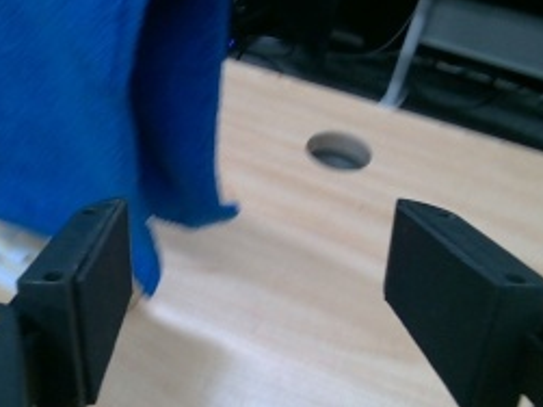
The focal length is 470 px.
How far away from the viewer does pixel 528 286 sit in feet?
0.240

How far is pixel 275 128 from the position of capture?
15.01 inches

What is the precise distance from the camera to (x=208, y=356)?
228 millimetres

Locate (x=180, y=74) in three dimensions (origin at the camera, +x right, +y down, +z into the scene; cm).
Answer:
(-2.9, -4.1, 14.9)

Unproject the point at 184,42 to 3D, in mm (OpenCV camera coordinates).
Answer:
(-27, -49, 142)

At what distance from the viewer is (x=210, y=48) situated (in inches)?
5.57

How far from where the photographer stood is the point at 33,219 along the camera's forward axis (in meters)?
0.206

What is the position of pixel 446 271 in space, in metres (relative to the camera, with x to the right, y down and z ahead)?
(0.031, 0.012, 0.086)

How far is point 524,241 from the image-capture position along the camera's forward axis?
0.319m

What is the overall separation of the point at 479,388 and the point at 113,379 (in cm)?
18.0

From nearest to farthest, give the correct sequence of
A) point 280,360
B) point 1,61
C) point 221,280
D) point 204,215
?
point 1,61
point 204,215
point 280,360
point 221,280

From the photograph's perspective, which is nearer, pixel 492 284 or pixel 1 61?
pixel 492 284

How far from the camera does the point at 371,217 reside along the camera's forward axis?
1.043ft

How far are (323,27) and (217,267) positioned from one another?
1.431 metres

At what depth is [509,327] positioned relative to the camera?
0.075 m

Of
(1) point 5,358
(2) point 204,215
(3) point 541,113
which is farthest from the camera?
(3) point 541,113

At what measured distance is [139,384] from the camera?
21.2 cm

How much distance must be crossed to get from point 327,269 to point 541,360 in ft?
0.682

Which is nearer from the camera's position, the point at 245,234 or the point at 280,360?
the point at 280,360

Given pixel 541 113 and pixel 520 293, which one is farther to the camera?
pixel 541 113

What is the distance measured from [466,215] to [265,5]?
5.956 ft

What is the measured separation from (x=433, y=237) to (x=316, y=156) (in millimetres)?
285
